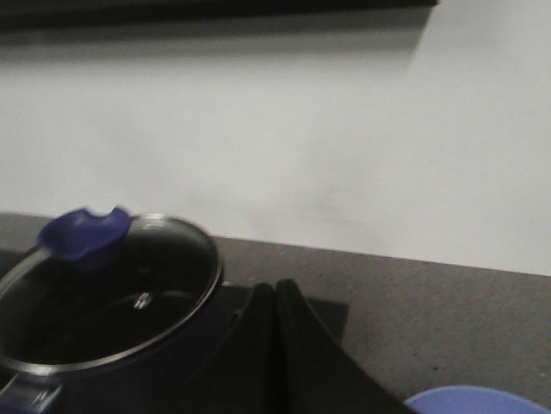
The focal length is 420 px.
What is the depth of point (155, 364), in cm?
26.4
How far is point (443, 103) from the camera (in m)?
0.46
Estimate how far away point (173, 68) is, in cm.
51.3
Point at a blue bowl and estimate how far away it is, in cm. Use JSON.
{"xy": [458, 398], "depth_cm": 30.0}
